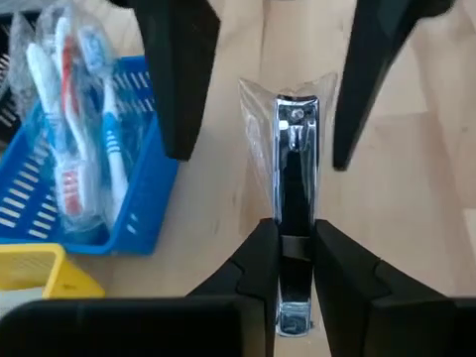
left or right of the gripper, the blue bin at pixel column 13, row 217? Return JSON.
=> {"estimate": "left"}
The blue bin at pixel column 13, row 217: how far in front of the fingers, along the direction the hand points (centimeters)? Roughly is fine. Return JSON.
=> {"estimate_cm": 10}
